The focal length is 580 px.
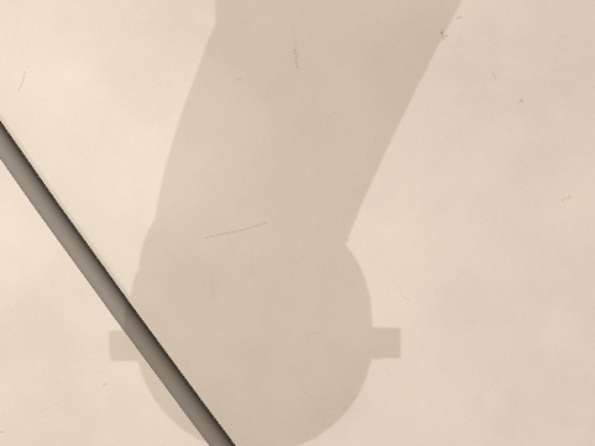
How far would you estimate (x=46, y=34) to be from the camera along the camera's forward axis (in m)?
0.180

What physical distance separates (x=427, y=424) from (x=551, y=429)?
0.133ft

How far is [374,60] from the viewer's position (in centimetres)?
18.0

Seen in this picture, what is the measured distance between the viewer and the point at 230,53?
18.0 cm

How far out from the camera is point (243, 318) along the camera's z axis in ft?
0.622

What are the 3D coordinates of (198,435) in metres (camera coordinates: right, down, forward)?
(-0.033, 0.071, 0.194)

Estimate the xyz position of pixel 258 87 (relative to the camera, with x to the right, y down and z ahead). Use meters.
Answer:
(-0.012, -0.043, 0.181)

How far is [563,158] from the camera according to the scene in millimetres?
183

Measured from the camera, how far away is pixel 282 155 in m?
0.184

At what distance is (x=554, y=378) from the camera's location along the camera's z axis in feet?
0.627

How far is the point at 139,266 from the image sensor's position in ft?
0.616

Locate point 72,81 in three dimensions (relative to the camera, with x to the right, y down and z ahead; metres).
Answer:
(-0.071, -0.045, 0.181)

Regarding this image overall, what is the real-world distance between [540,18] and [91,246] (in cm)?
15.8

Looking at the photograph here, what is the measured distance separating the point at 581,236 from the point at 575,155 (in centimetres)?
2.6

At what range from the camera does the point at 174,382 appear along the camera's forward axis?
0.185 meters
